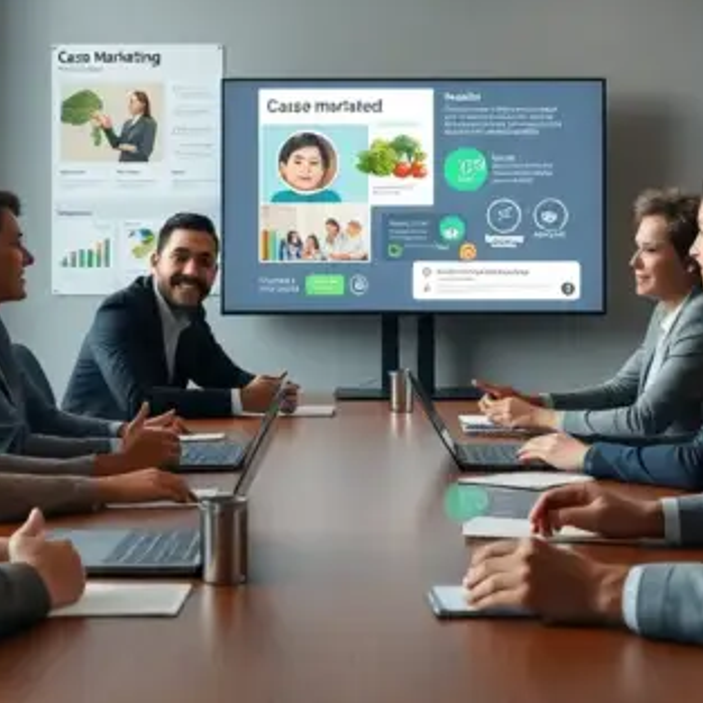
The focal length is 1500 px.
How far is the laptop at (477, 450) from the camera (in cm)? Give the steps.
Edges: (411, 384), (546, 466)
Actual size across the line of sight ≈ 33.3 cm
Size in the image = √((546 - 411)² + (466 - 384)²) = 158 px
Distance = focal length · actual size / size in the image = 1500 · 33.3 / 158 = 316.1 cm
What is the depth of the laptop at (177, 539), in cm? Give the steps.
Edges: (64, 536), (277, 405)
Actual size across the line of sight ≈ 36.0 cm
Size in the image = √((277 - 64)² + (536 - 405)²) = 250 px
Distance = focal length · actual size / size in the image = 1500 · 36.0 / 250 = 216.0 cm
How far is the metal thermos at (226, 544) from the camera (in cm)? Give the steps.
Edges: (223, 493), (223, 585)
Actual size across the line of sight ≈ 12.3 cm
Size in the image = 585 - 493 = 92 px
Distance = focal length · actual size / size in the image = 1500 · 12.3 / 92 = 200.5 cm
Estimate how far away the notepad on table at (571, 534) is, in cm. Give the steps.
Edges: (460, 531), (663, 540)
Actual size across the line of sight ≈ 31.5 cm
Size in the image = √((663 - 460)² + (540 - 531)²) = 203 px
Distance = focal length · actual size / size in the image = 1500 · 31.5 / 203 = 232.8 cm
